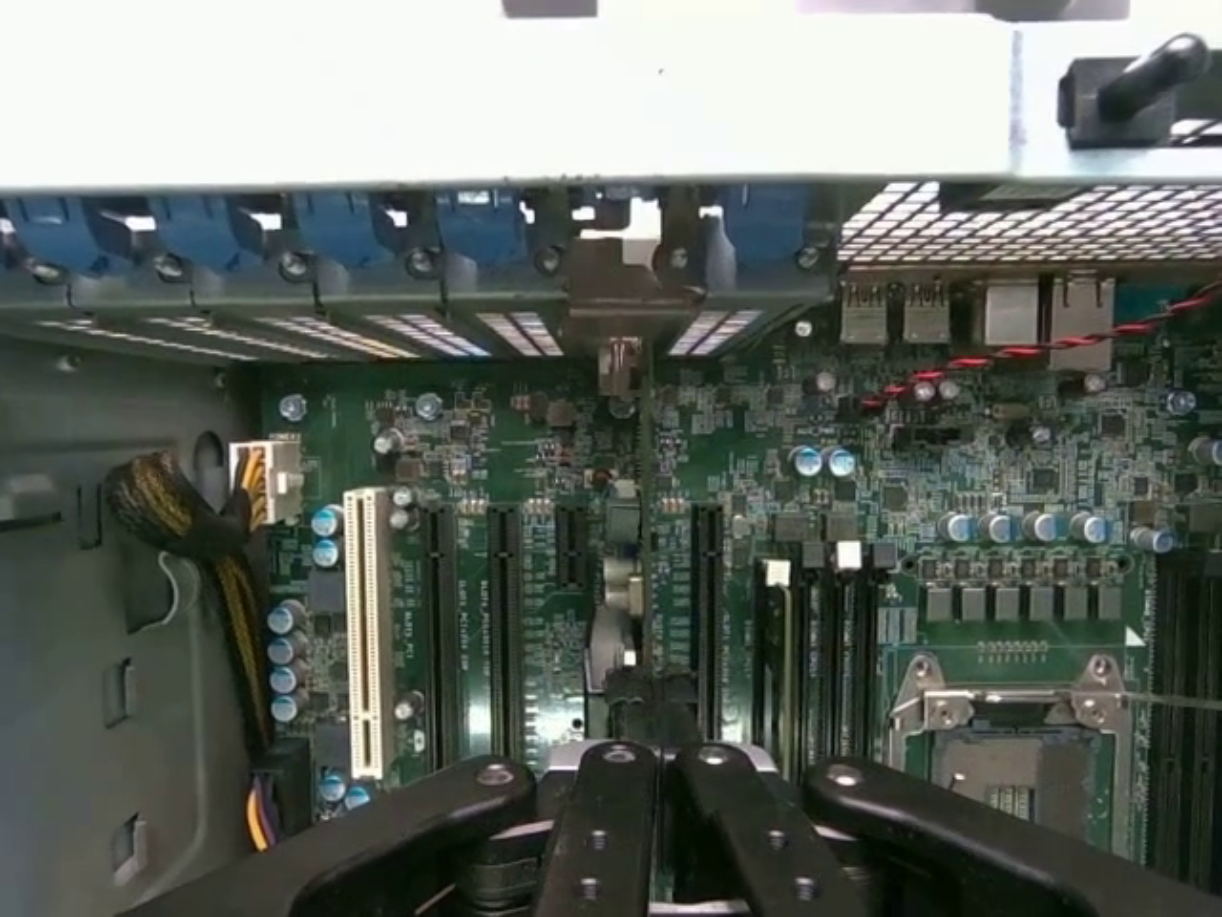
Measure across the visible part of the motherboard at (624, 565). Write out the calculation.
Actual size ≈ 27.7 cm
Opposite edges: (271, 548), (1165, 592)
Size in pixels = sqrt((1165 - 271)^2 + (592 - 548)^2) = 895 px
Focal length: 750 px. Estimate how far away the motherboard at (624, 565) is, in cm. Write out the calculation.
Depth = focal length * actual size / size in pixels = 750 * 27.7 / 895 = 23.2 cm
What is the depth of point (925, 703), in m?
0.23
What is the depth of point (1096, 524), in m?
0.22
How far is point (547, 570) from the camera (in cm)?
23.1
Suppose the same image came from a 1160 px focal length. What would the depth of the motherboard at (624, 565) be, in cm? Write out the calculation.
Depth = focal length * actual size / size in pixels = 1160 * 27.7 / 895 = 35.9 cm
